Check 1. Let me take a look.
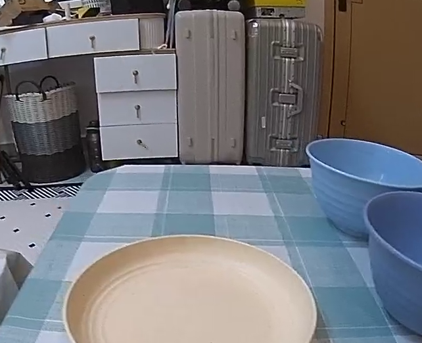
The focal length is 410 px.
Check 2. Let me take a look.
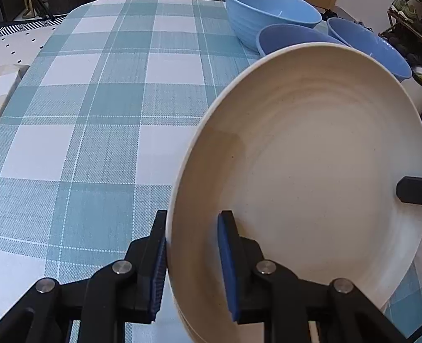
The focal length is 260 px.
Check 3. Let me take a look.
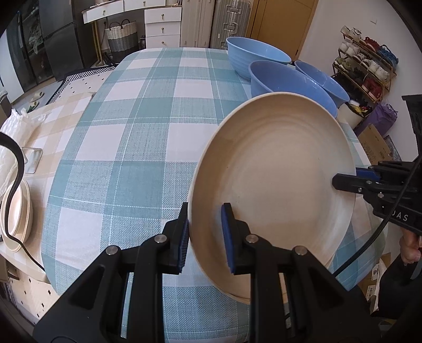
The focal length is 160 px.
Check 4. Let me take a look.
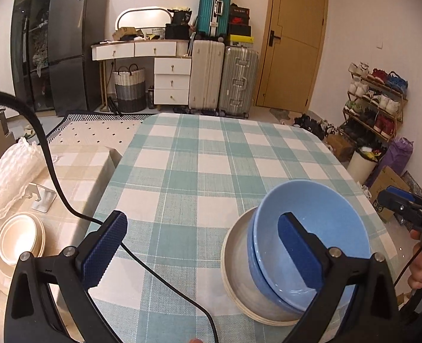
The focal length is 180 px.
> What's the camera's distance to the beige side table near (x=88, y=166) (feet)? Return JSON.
{"value_ft": 2.2}
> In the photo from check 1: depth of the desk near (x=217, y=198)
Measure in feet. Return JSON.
{"value_ft": 2.3}
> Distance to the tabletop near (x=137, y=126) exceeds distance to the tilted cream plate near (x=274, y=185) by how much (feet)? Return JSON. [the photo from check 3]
{"value_ft": 0.6}
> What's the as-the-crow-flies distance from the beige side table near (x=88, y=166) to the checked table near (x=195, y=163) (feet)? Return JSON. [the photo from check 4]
{"value_ft": 1.6}
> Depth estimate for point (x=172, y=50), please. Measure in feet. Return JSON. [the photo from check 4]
{"value_ft": 6.7}
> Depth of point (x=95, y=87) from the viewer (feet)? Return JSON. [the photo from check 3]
{"value_ft": 4.8}
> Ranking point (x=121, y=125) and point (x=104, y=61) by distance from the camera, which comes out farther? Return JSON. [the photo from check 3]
{"value": "point (x=104, y=61)"}
